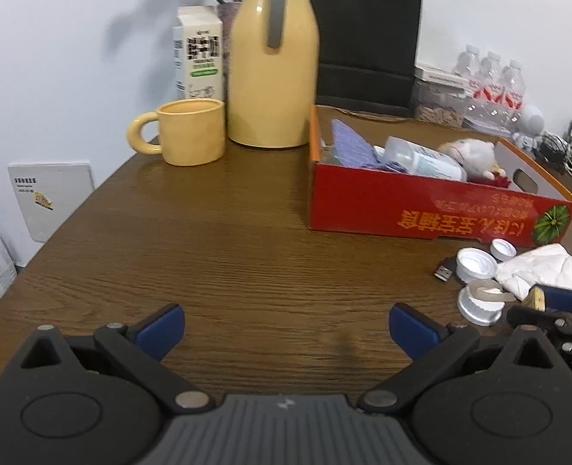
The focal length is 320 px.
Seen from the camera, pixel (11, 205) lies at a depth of 90 cm.
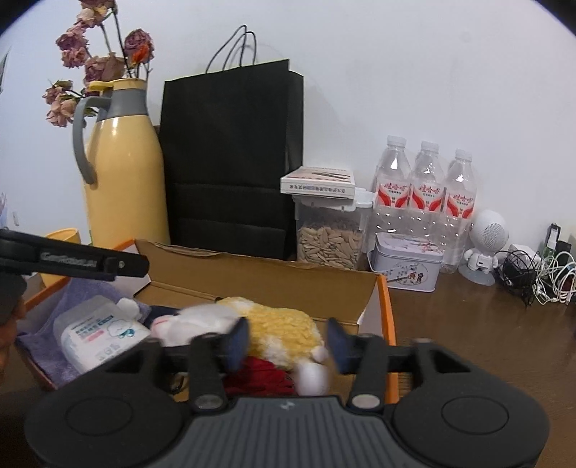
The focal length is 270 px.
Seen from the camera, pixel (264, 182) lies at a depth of 39 cm.
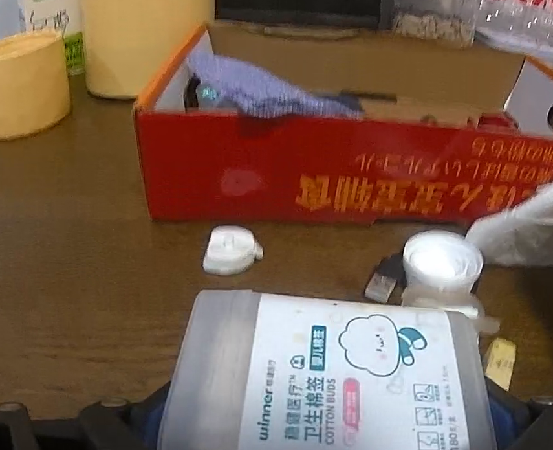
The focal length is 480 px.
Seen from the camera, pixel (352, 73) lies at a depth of 45 cm.
